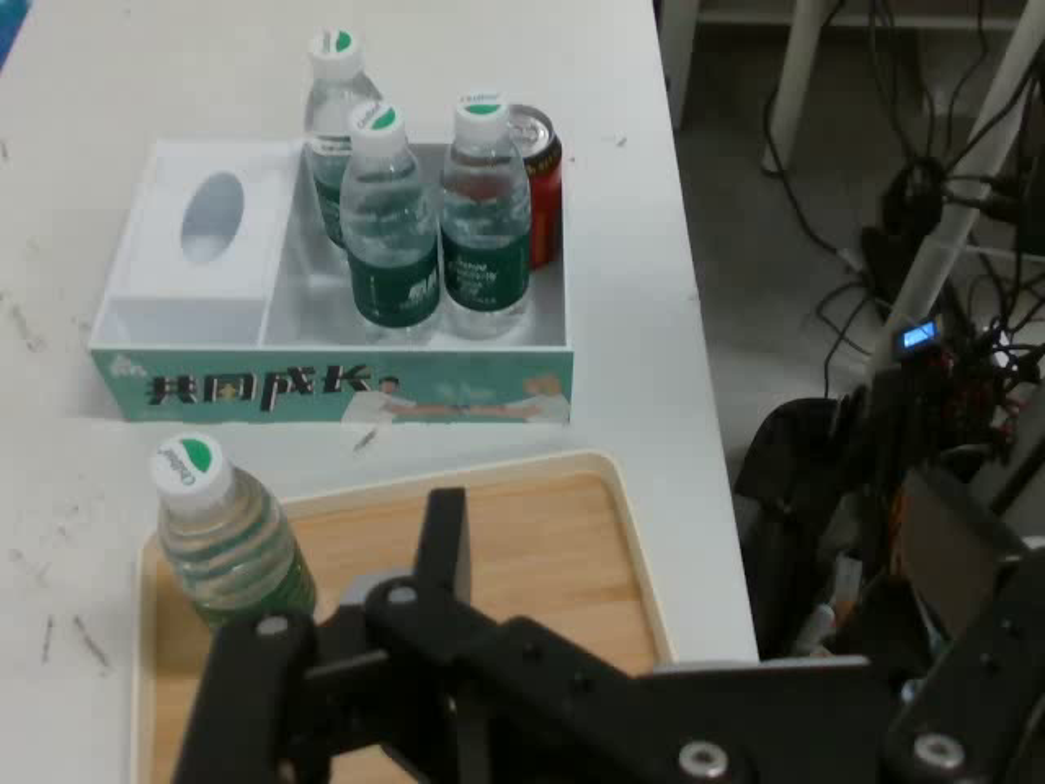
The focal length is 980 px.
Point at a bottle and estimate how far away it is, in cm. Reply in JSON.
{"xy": [226, 538], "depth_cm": 45.5}
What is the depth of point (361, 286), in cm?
65.0
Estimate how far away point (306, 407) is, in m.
0.660
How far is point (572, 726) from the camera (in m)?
0.102
